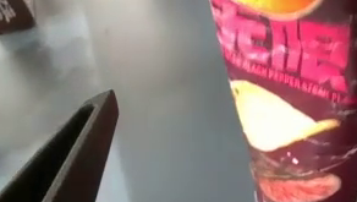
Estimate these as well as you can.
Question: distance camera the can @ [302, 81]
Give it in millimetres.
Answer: 127

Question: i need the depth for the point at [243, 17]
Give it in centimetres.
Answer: 12.4

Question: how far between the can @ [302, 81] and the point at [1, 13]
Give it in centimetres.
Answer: 36.9

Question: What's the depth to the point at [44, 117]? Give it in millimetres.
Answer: 328

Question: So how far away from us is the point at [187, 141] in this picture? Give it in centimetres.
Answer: 27.2

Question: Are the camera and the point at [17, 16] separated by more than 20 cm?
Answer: Yes

